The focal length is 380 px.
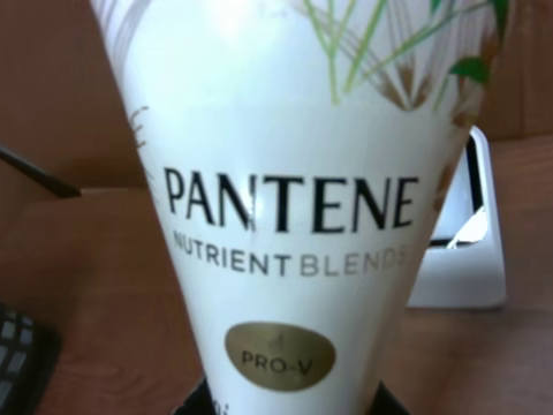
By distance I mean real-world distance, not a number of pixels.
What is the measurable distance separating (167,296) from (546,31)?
1.437 ft

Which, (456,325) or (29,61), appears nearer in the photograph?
(456,325)

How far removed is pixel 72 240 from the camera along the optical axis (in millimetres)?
627

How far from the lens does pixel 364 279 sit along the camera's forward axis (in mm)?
53

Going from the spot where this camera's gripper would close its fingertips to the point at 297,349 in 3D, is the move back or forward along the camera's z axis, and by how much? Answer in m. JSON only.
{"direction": "back", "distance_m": 0.039}

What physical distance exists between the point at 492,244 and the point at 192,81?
0.803 feet

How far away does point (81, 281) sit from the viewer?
549mm

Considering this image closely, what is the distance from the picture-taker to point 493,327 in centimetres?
26.4

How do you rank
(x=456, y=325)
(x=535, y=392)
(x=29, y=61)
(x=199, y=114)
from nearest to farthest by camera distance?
(x=199, y=114) < (x=535, y=392) < (x=456, y=325) < (x=29, y=61)

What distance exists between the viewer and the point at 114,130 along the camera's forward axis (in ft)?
1.66

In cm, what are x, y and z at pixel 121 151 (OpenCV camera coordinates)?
(-22.3, -8.1, 54.8)

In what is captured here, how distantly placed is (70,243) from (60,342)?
17.9 cm

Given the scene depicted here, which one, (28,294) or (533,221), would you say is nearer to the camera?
(533,221)

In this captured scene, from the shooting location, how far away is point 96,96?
44.9 centimetres

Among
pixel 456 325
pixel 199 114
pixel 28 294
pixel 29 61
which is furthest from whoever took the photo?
pixel 28 294

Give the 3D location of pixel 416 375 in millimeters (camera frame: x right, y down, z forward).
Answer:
(104, 125, 274)

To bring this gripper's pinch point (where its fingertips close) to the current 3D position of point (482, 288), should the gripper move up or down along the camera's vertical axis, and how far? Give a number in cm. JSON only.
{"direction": "down", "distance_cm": 2.2}

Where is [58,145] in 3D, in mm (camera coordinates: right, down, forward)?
(-335, -95, 583)

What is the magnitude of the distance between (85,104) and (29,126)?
149 millimetres

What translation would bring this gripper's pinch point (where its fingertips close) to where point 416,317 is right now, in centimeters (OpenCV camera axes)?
(10.9, 5.4, 20.0)

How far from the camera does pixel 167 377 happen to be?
385mm

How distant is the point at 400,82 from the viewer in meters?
0.04

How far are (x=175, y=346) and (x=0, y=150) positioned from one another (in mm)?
511

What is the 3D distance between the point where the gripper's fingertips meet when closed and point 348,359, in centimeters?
4.0

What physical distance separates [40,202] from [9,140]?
0.20m

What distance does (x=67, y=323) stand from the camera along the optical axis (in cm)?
51.4

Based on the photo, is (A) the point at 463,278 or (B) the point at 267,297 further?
(A) the point at 463,278
